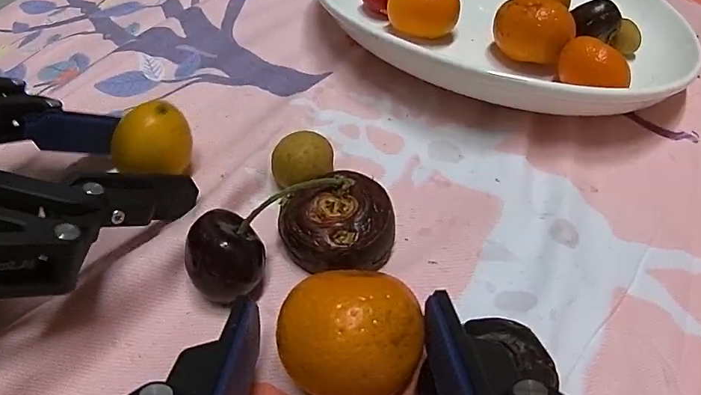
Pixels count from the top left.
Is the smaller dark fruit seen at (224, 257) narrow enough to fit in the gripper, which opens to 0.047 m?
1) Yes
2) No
1)
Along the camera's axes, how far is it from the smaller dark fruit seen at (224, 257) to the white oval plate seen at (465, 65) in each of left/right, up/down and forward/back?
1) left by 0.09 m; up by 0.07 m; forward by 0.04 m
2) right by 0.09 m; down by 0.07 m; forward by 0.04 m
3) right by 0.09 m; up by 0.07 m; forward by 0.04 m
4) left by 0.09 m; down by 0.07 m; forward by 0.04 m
3)
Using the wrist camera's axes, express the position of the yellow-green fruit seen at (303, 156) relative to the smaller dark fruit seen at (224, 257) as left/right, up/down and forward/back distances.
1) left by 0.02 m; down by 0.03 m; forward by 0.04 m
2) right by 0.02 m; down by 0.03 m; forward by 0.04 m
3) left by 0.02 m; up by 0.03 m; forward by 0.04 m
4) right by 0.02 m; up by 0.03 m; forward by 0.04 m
4)
